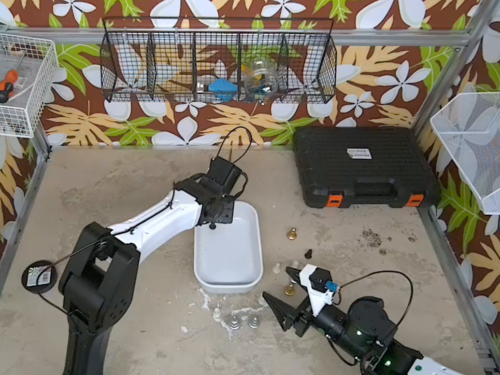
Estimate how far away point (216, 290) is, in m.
0.93
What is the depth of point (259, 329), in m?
0.88
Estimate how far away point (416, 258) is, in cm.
99.0
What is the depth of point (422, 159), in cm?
111.9
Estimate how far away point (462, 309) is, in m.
0.92
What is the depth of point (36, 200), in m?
1.12
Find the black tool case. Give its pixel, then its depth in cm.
(351, 166), 110.7 cm
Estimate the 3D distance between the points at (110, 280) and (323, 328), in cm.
40.9
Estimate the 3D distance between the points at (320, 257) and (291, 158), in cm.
35.0
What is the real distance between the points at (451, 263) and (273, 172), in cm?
54.3
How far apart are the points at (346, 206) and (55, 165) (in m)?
0.90
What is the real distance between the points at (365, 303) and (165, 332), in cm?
45.5
